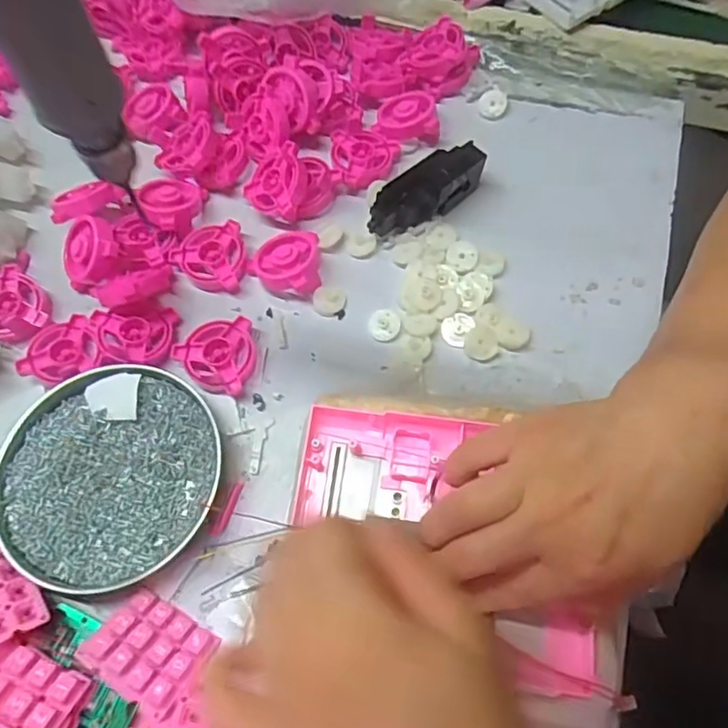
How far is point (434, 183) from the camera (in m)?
0.413
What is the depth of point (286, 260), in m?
0.407
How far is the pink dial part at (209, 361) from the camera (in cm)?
39.7
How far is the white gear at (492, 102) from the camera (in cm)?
48.2
